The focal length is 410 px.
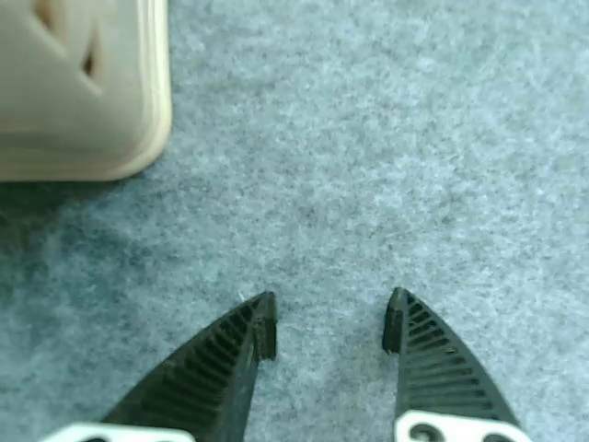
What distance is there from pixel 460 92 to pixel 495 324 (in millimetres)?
80

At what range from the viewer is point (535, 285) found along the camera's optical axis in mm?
141

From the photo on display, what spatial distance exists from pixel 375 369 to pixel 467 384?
54mm

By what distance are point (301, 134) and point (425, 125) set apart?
4.3 centimetres

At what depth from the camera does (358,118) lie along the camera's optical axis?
5.55 inches

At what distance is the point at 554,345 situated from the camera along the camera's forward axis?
141 mm

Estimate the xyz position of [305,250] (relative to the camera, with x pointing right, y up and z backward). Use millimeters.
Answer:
(-1, -9, -136)

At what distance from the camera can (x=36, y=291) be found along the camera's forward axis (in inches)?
5.18

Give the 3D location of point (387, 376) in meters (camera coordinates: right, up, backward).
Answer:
(0.026, -0.050, -0.135)

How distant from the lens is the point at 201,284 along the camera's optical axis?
0.134 meters

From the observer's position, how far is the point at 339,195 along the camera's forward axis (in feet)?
0.453

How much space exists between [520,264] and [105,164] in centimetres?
13.8

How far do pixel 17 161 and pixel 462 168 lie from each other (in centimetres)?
14.0

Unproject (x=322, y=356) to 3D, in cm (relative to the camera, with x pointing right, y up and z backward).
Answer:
(0.5, -4.4, -13.5)

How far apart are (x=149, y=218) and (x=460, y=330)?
108 mm

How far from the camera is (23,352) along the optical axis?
12.8cm

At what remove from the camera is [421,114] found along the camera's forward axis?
0.468 ft

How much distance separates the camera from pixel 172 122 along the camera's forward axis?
136 mm
